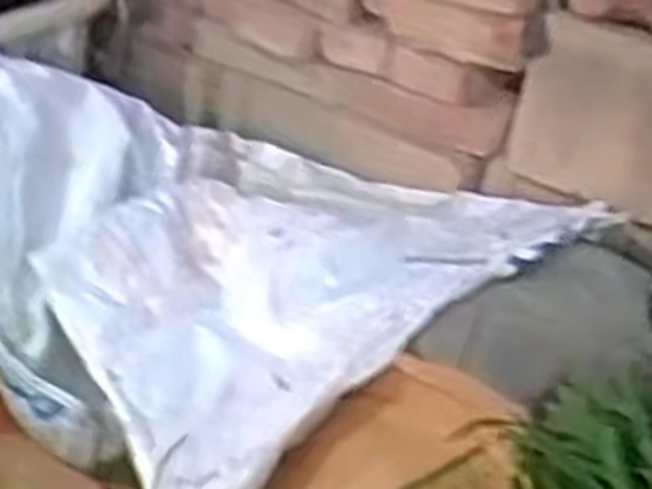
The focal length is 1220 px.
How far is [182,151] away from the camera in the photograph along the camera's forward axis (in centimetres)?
156.9

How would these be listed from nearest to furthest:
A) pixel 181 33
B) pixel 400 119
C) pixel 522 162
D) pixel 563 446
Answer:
pixel 563 446
pixel 522 162
pixel 400 119
pixel 181 33

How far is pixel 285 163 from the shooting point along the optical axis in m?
1.646

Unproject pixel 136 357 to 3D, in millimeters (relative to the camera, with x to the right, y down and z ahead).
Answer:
(-190, 113, 1203)

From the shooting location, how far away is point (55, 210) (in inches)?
51.31

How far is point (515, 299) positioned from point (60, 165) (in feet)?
1.679

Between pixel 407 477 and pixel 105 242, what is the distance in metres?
0.414

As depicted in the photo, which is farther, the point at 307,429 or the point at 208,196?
the point at 208,196

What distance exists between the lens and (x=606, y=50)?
4.564 ft

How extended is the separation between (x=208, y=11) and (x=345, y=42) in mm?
247

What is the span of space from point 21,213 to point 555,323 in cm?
56.9

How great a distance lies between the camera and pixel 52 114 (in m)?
1.374

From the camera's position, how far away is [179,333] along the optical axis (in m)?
1.260

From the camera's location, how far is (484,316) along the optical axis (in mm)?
1254

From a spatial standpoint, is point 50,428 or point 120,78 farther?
point 120,78

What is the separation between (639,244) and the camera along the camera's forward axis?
1.381 meters

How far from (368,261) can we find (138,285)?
263 mm

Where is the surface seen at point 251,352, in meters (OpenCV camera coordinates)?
(-0.077, 0.112, 1.257)

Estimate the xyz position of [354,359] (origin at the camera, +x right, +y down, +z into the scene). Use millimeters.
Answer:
(28, 117, 1237)

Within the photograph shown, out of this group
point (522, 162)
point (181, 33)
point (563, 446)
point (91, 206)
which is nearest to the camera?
point (563, 446)

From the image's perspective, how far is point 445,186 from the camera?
1.587 metres

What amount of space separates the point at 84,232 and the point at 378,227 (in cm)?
35.2

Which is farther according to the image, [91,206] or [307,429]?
[91,206]
